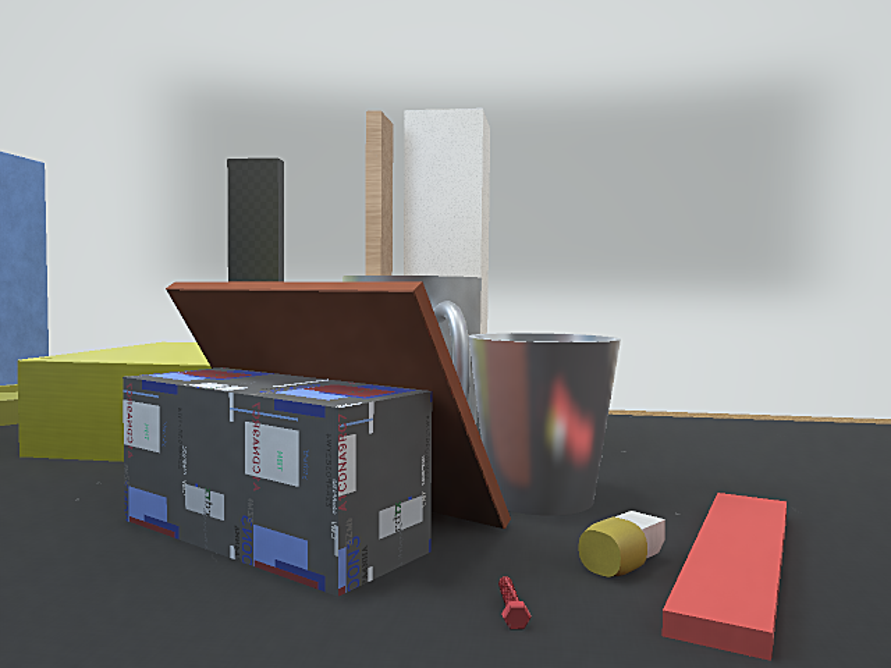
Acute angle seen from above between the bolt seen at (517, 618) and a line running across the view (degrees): 87
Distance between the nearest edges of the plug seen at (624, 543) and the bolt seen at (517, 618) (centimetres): 4
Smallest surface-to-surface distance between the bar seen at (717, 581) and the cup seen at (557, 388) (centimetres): 5
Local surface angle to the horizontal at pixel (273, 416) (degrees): 90
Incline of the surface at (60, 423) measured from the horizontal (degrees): 90
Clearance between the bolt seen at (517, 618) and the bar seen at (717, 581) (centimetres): 4
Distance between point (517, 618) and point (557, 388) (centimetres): 13
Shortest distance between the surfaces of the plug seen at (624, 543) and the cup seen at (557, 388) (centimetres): 5
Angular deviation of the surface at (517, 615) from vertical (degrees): 1
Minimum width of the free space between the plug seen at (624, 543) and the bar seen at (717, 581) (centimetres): 1
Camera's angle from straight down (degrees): 87
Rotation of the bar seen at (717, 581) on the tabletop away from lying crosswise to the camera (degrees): 63
